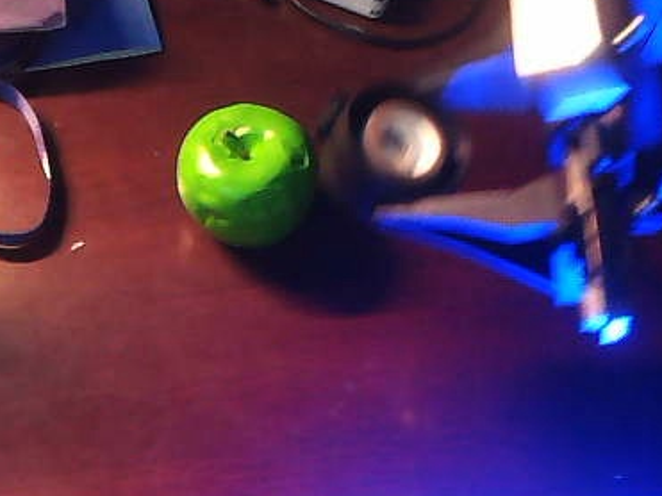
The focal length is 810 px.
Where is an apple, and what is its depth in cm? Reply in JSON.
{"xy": [247, 173], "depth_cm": 43.7}
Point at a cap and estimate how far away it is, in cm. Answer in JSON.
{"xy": [389, 141], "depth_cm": 35.3}
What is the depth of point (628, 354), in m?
0.467
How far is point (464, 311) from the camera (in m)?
0.476
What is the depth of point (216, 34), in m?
0.587
